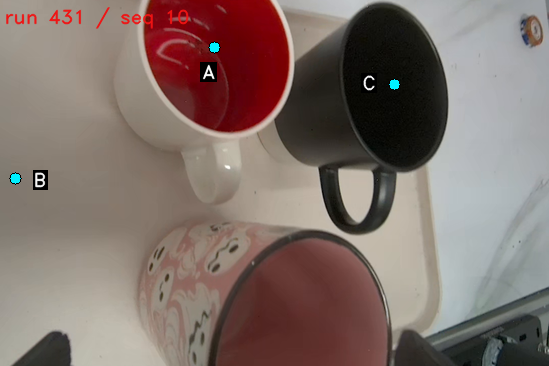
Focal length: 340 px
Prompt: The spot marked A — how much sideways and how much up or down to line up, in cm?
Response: left by 1.0 cm, then up by 4.7 cm

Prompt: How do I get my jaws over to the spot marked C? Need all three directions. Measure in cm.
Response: right by 11.1 cm, then up by 2.7 cm, then forward by 16.3 cm

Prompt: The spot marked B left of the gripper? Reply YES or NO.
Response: YES

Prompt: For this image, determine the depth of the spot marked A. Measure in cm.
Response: 23.5 cm

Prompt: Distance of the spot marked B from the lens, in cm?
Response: 19.1 cm

